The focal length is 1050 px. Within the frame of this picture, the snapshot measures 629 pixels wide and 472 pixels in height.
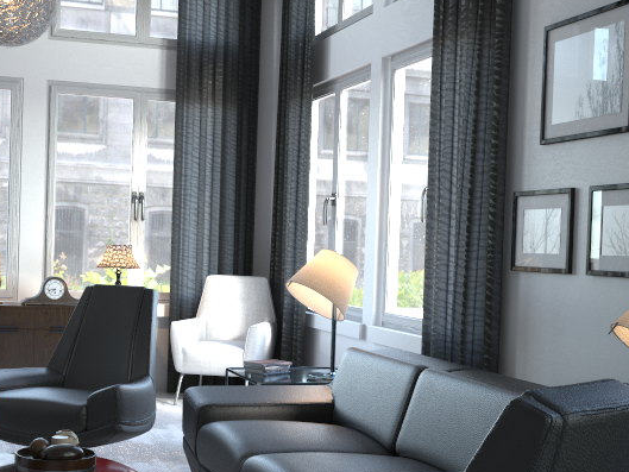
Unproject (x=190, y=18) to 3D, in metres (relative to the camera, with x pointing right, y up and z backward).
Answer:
(-0.84, 1.47, -7.18)

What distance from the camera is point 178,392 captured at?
6.61 metres

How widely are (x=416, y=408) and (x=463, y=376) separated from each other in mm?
244

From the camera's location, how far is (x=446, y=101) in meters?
4.80

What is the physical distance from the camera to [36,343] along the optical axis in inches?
255

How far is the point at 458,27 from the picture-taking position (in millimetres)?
4794

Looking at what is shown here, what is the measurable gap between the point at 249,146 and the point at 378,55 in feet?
5.63

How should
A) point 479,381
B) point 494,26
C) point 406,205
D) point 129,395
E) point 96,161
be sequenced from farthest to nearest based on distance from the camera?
point 96,161
point 406,205
point 494,26
point 129,395
point 479,381

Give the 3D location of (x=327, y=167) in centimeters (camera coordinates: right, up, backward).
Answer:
(8, 44, -678)

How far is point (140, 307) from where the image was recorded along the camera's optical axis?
4.89 metres

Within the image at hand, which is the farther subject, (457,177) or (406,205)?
(406,205)

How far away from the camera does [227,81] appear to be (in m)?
7.27

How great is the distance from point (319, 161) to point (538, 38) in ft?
9.11

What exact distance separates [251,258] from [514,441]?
5.85m

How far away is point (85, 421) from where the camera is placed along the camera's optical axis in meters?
4.23

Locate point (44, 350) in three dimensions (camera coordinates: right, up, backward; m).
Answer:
(-1.69, -0.71, -6.50)

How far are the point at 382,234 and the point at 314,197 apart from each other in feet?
4.06

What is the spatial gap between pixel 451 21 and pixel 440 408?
2.06 metres

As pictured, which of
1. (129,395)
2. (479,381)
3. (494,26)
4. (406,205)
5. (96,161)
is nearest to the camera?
(479,381)

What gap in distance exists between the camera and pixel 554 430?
1559 mm

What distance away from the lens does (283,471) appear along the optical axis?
10.2ft

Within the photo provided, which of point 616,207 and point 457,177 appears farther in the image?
point 457,177

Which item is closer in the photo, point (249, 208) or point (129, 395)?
point (129, 395)
